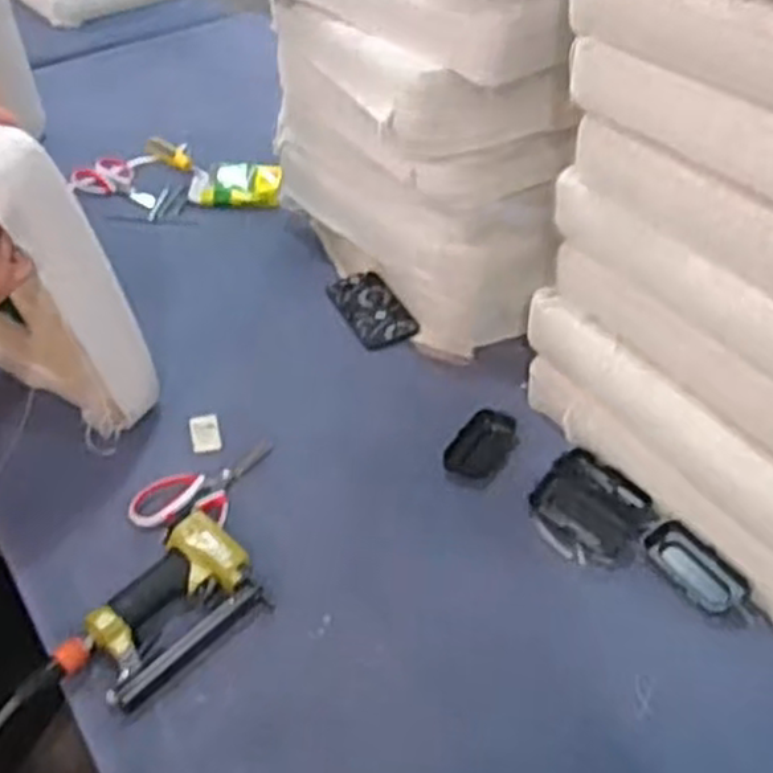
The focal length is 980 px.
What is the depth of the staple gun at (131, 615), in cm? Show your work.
Endpoints: (61, 674), (216, 519)
Actual size ≈ 22.3 cm
Apparent size = √((216 − 61)² + (674 − 519)²) = 219 px
Depth = focal length × actual size / apparent size = 980 × 22.3 / 219 = 99.8 cm
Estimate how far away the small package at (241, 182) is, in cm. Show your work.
Endpoints: (189, 185), (281, 185)
Actual size ≈ 15.7 cm
Apparent size = 281 − 189 = 92 px
Depth = focal length × actual size / apparent size = 980 × 15.7 / 92 = 167.2 cm
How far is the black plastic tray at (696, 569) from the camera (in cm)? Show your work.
Endpoints: (651, 530), (743, 613)
Actual size ≈ 12.9 cm
Apparent size = √((743 − 651)² + (613 − 530)²) = 124 px
Depth = focal length × actual size / apparent size = 980 × 12.9 / 124 = 102.0 cm
